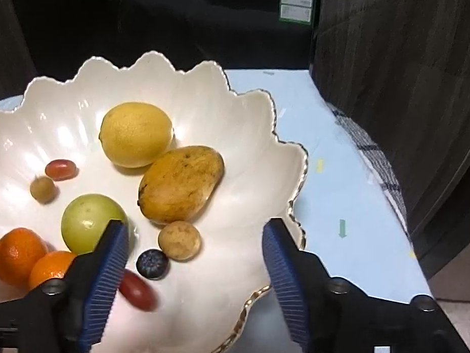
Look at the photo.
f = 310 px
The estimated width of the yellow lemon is 6 cm.
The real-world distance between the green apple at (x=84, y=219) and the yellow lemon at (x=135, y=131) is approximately 8 cm.
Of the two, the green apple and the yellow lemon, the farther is the yellow lemon.
